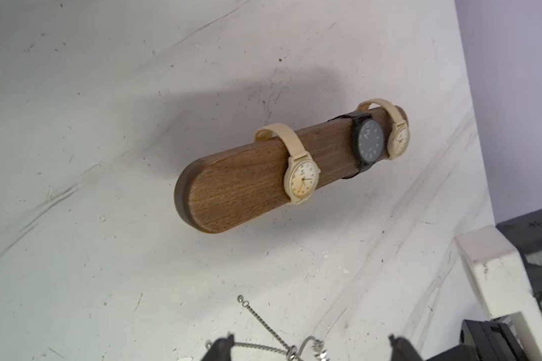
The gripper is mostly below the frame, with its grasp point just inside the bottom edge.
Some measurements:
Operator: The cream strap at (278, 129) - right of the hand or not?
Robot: No
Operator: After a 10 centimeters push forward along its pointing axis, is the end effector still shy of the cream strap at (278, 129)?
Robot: Yes
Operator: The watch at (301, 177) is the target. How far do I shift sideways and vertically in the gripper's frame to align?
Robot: Left 1.1 centimeters and down 4.0 centimeters
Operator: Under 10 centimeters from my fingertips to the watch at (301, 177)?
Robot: No
